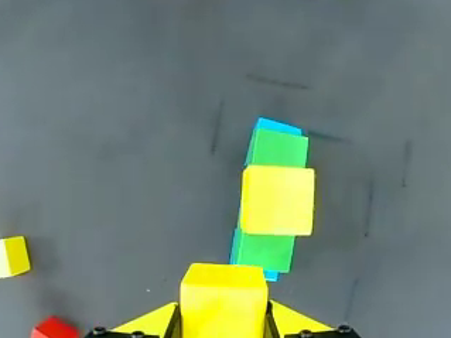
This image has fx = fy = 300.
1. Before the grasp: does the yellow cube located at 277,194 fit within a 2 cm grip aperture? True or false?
false
